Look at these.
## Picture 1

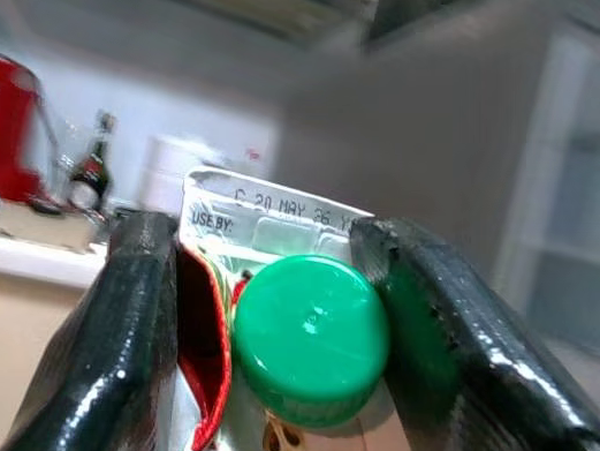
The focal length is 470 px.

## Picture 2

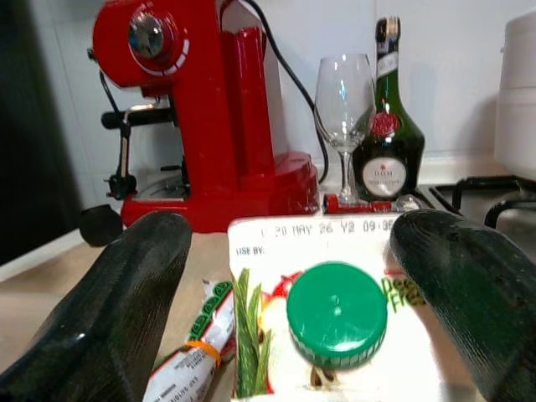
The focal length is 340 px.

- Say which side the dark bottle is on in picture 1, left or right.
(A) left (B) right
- (A)
